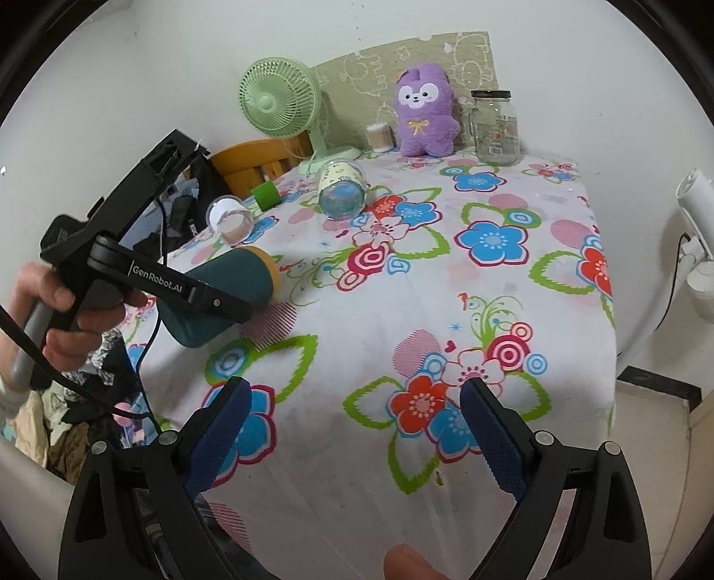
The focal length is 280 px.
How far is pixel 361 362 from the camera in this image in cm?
19.0

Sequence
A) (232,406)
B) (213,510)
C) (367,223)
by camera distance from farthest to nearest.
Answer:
(367,223), (213,510), (232,406)

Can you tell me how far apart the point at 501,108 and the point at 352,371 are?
461 millimetres

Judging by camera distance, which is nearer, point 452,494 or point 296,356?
point 452,494

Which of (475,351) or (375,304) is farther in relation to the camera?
(375,304)

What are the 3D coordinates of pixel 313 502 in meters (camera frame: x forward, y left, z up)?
(0.125, 0.024, -0.112)

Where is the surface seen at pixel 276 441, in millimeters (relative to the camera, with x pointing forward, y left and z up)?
(160, 52, -90)

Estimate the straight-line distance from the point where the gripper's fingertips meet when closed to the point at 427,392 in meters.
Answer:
0.055

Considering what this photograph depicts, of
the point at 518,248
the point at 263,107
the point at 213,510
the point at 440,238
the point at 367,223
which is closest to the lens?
the point at 213,510

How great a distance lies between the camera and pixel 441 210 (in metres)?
0.317

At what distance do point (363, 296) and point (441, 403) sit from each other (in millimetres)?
119

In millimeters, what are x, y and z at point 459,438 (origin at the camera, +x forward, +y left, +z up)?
(132, -58, -75)

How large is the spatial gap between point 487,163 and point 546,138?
0.191 m

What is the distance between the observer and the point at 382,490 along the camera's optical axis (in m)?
0.123

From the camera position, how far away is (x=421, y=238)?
0.279 m

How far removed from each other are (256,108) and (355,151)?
10.89 inches

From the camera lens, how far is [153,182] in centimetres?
12.3

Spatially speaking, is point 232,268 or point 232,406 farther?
point 232,268

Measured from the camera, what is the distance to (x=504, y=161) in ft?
1.247

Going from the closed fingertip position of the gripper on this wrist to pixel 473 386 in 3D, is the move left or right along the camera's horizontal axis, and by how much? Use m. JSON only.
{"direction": "right", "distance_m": 0.047}

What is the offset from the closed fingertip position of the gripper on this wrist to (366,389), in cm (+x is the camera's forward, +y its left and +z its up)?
(4.4, -0.6, -1.9)

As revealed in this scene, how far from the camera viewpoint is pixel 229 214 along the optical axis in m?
0.382

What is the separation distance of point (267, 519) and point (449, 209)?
0.354 m

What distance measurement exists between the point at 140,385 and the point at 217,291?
18.7 cm

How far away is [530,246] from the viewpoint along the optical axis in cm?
22.8

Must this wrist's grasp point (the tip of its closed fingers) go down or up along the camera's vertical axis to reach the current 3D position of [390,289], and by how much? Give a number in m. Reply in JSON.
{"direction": "up", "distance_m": 0.049}

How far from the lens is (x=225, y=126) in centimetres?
84.3
